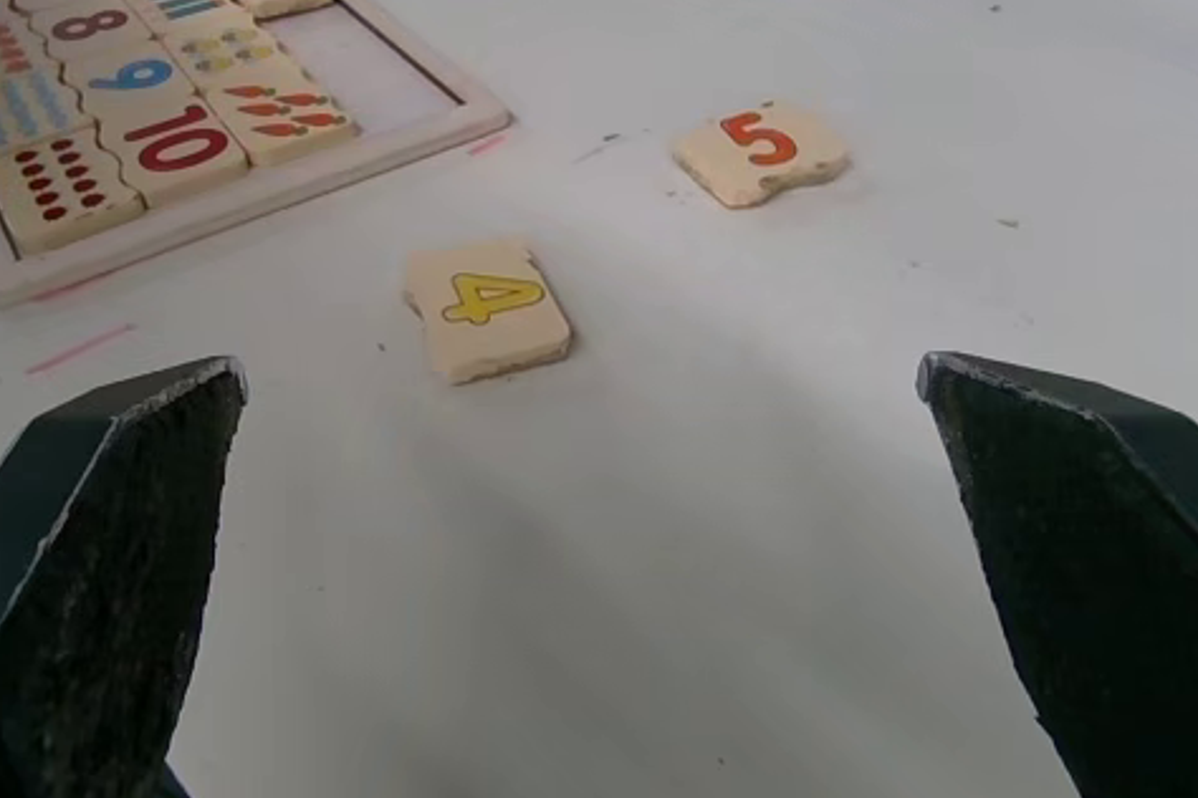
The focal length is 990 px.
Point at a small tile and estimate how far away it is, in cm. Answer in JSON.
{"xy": [59, 193], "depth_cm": 22.3}
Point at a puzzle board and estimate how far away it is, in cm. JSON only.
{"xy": [97, 34], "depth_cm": 27.9}
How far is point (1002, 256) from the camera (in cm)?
21.0
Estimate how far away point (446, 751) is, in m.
0.136
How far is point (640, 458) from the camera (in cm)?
17.4
